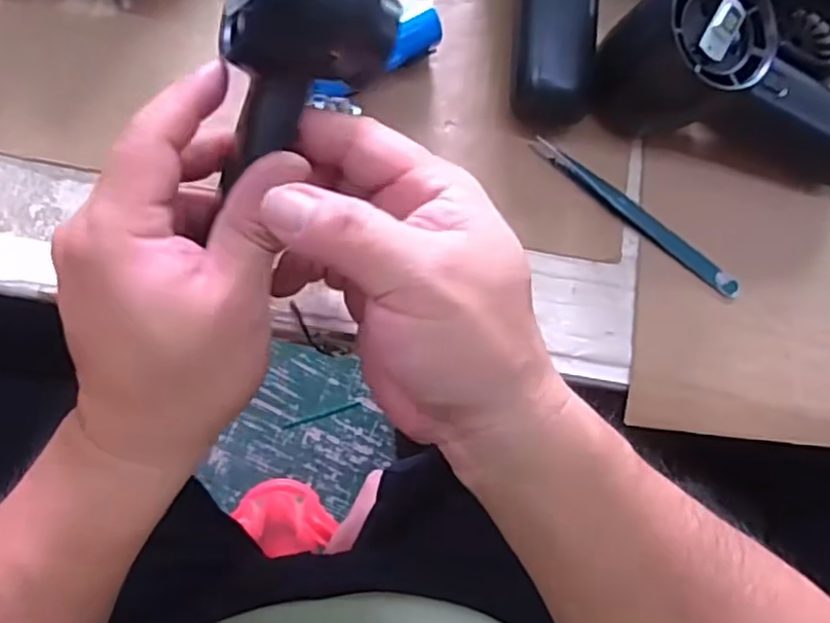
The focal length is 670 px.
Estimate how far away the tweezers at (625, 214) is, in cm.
34.1
